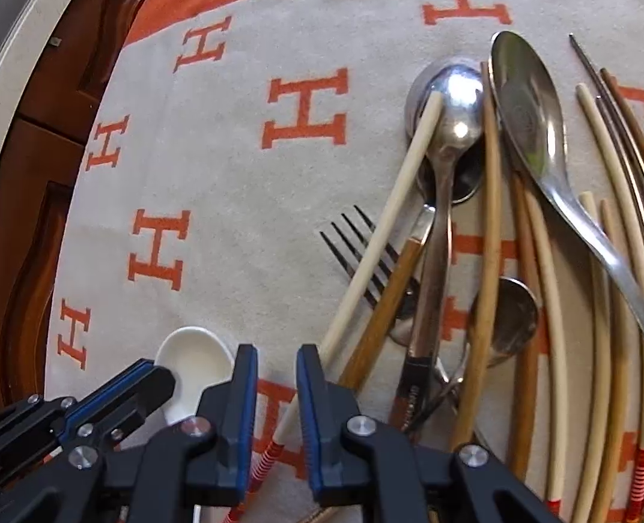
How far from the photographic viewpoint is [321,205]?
0.160 metres

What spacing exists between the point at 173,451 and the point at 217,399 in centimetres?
2.6

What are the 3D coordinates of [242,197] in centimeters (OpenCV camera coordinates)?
(-3.9, -3.2, 17.8)

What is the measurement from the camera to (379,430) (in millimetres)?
80

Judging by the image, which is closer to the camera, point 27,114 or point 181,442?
point 181,442

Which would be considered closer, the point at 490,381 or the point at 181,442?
the point at 181,442

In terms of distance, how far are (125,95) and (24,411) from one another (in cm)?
24.3

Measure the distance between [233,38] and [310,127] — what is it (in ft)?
0.337

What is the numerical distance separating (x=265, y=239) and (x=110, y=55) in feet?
1.200

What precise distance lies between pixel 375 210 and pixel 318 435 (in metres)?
0.097

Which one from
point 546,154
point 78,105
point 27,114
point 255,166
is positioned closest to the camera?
point 546,154

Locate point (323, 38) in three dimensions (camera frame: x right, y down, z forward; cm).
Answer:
(0.4, -12.3, 17.6)

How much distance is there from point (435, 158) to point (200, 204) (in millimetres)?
122

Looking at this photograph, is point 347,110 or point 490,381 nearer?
point 490,381

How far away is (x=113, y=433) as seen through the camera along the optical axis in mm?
118

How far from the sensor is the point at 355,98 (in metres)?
0.162

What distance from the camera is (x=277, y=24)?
19.1 cm

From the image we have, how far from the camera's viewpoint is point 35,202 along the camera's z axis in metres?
0.288

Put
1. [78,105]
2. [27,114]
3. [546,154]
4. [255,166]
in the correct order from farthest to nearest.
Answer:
1. [78,105]
2. [27,114]
3. [255,166]
4. [546,154]

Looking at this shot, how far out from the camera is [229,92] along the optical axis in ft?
0.641

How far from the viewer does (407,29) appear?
15.7 cm

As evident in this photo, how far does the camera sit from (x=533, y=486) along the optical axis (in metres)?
0.104

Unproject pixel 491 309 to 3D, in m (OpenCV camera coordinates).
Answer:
(0.057, 0.016, 0.112)
